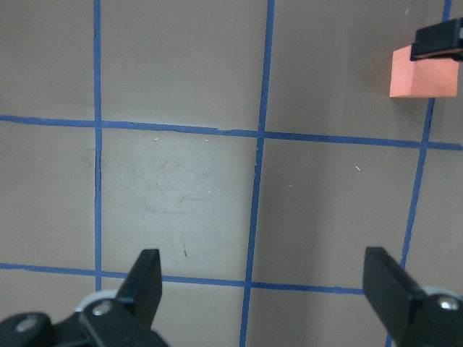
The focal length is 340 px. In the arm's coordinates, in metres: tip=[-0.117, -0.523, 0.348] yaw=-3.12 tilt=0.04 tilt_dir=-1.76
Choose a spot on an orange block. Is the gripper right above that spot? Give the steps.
Orange block: pixel (427, 77)
Where the gripper would land: (248, 159)
Error right in the image ≈ 0.223 m
Error up in the image ≈ 0.107 m
Image right, in the arm's axes = (cos(yaw), sin(yaw)) = (cos(-3.12), sin(-3.12)) = (-1.000, -0.022)
Image up, in the arm's axes = (-sin(yaw), cos(yaw)) = (0.022, -1.000)
Move = error right × image right + error up × image up = 0.223 × (-1.000, -0.022) + 0.107 × (0.022, -1.000) = (-0.221, -0.112) m
Goal = tip + move = (-0.117, -0.523) + (-0.221, -0.112) = (-0.338, -0.635) m
Distance to move = √((-0.221)² + (-0.112)²) = 0.248 m
Lined up (within 0.02 m)? 0.248 ≥ 0.02, so no
